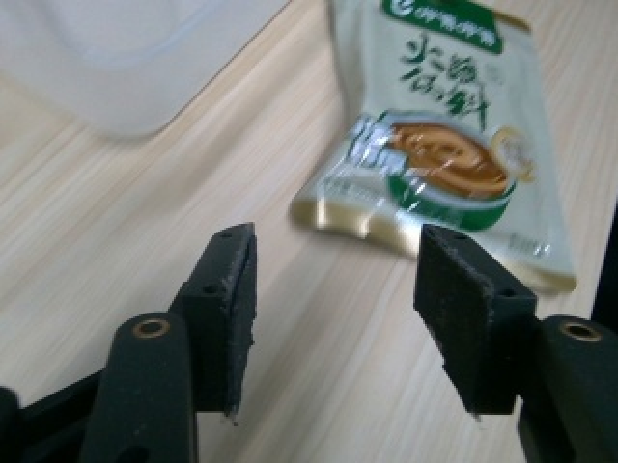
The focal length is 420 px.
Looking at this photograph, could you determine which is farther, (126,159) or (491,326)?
(126,159)

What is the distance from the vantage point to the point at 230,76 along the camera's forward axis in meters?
0.196

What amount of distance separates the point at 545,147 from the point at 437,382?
13.8 cm

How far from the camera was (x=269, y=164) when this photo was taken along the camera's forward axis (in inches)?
7.08

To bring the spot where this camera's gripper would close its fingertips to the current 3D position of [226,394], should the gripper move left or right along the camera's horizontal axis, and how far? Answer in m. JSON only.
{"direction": "left", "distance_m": 0.022}

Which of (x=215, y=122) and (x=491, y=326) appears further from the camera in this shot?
(x=215, y=122)

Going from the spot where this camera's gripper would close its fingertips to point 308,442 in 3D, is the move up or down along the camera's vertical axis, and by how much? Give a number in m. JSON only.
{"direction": "down", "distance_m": 0.062}

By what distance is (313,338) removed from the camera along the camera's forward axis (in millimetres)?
152

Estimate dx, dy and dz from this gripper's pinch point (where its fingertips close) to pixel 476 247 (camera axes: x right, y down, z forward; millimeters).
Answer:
(28, -4, -24)

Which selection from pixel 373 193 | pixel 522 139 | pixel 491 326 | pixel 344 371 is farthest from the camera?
pixel 522 139

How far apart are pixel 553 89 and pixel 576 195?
0.236 feet

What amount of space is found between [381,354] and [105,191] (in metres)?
0.121

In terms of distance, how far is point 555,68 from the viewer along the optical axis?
0.825 feet

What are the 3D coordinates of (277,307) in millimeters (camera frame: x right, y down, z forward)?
(-12, 28, 154)

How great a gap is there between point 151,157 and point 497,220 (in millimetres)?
148

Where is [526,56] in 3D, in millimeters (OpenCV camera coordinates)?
(127, -102, 246)

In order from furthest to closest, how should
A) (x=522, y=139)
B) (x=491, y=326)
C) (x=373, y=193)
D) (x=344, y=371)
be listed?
(x=522, y=139) > (x=373, y=193) > (x=344, y=371) > (x=491, y=326)

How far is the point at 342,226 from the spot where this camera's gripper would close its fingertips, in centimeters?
5.4

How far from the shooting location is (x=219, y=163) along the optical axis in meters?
0.175

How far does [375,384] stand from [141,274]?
9.2cm

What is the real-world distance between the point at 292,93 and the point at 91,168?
95mm

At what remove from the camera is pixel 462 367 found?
0.081 m

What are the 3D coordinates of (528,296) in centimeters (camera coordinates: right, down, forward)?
(3.8, 1.1, 7.2)

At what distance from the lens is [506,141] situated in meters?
0.201

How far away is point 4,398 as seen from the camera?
0.177 feet

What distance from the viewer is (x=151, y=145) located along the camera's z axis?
0.563 ft

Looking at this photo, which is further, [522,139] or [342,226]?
[522,139]
